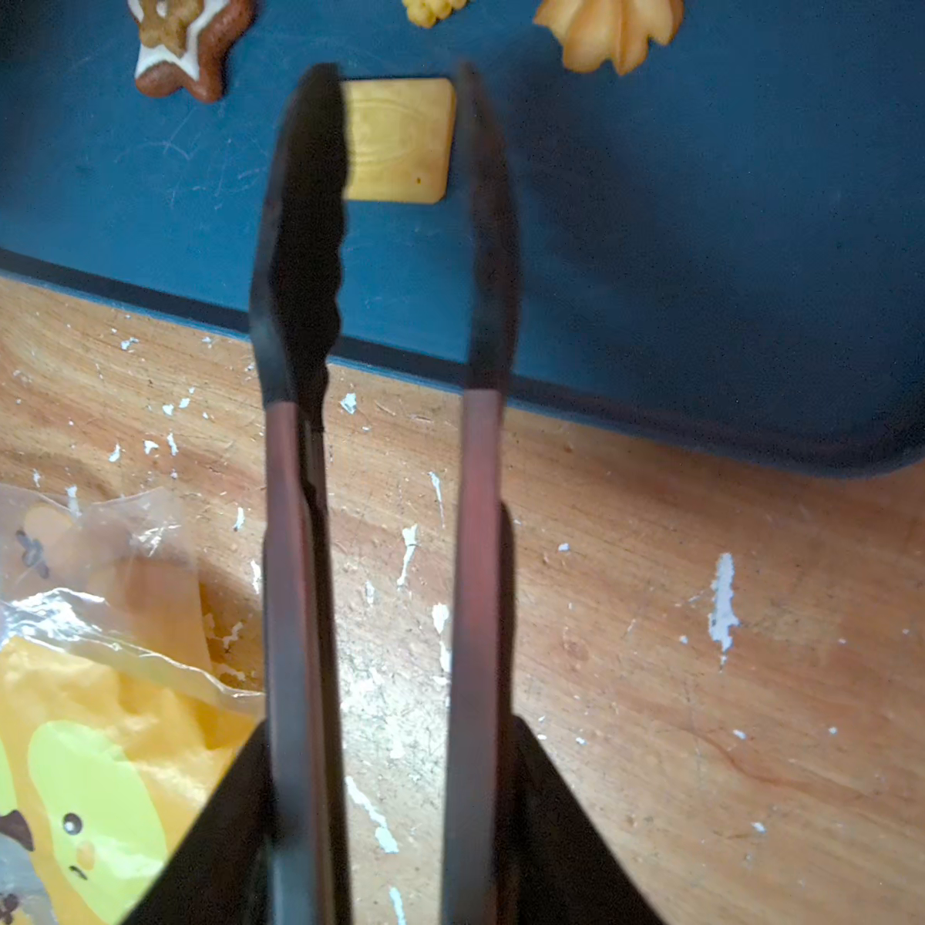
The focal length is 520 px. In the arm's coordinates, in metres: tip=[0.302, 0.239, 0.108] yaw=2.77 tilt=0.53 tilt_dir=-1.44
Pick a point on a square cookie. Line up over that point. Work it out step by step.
Square cookie: at (396, 139)
Where the gripper would land: (395, 746)
Gap right in the picture ~ -0.023 m
Gap up in the picture ~ 0.150 m
Picture right, in the arm's axes = (cos(yaw), sin(yaw)) = (cos(2.77), sin(2.77)) = (-0.932, 0.363)
Picture up, in the arm's axes = (-sin(yaw), cos(yaw)) = (-0.363, -0.932)
Move = gap right * picture right + gap up * picture up = -0.023 * (-0.932, 0.363) + 0.150 * (-0.363, -0.932) = (-0.033, -0.148) m
Target = tip + move = (0.302, 0.239) + (-0.033, -0.148) = (0.269, 0.091) m
Length of the move = sqrt((-0.033)**2 + (-0.148)**2) = 0.152 m
Already lined up (within 0.02 m)? 0.152 >= 0.02, so no
